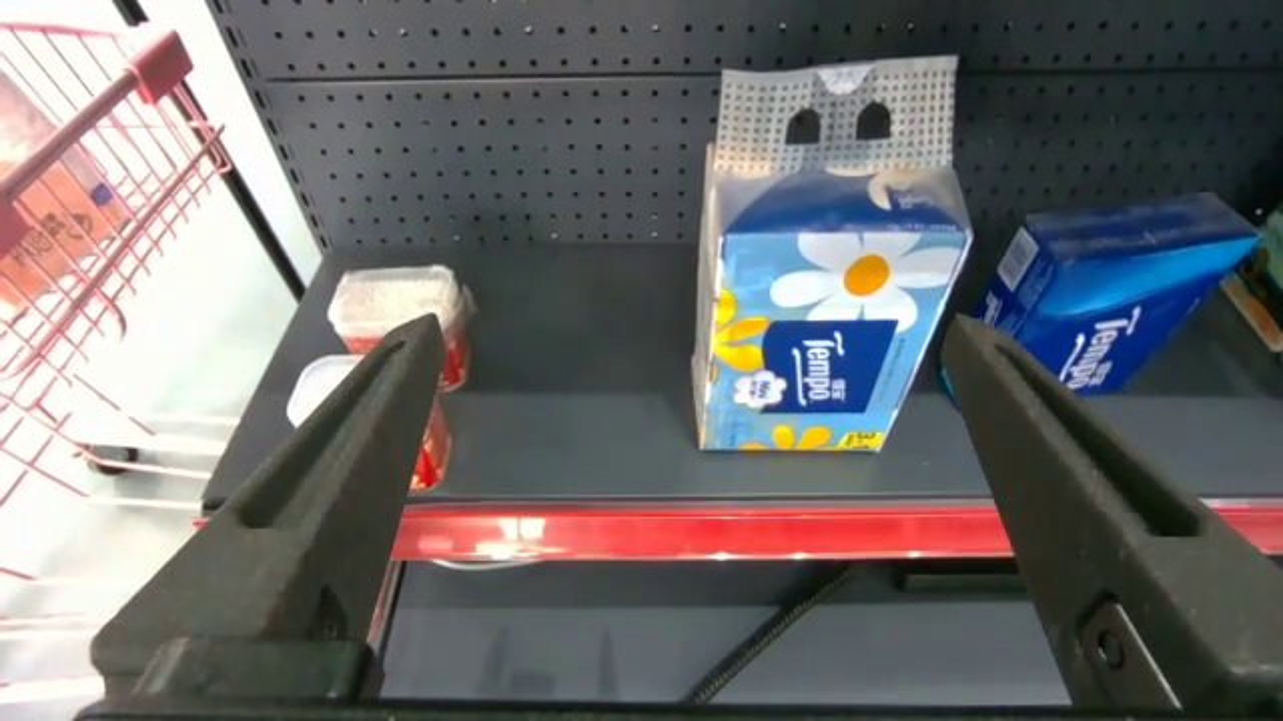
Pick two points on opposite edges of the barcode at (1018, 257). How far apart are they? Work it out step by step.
True span ≈ 3.2 cm
Edges: (1005, 281), (1030, 237)
Apparent span = sqrt((1030 - 1005)^2 + (281 - 237)^2) = 51 px
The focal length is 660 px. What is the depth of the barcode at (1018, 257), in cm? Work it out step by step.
Depth = focal length * true span / apparent span = 660 * 3.2 / 51 = 41.4 cm
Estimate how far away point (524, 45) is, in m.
0.520
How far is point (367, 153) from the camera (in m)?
0.588
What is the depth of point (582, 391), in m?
0.535
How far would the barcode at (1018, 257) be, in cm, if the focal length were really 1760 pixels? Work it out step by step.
Depth = focal length * true span / apparent span = 1760 * 3.2 / 51 = 110.4 cm
